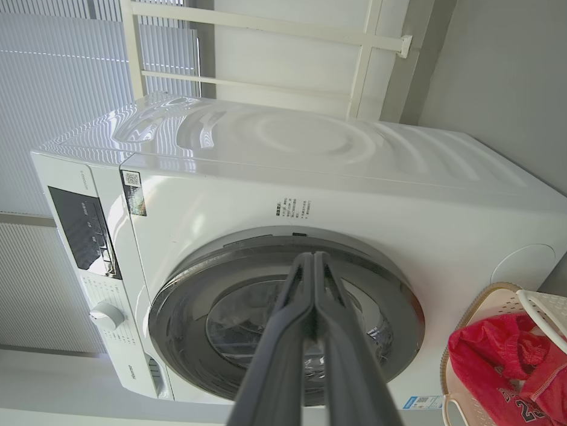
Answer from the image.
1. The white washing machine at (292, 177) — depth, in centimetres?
About 39.5 centimetres
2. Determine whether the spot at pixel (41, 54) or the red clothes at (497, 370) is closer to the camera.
The red clothes at (497, 370)
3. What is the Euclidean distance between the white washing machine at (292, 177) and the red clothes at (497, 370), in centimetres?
About 42.4 centimetres
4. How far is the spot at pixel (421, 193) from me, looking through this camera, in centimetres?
About 38.8 centimetres
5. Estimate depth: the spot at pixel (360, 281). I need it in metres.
About 0.408 metres
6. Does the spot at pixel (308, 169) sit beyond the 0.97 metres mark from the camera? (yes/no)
No
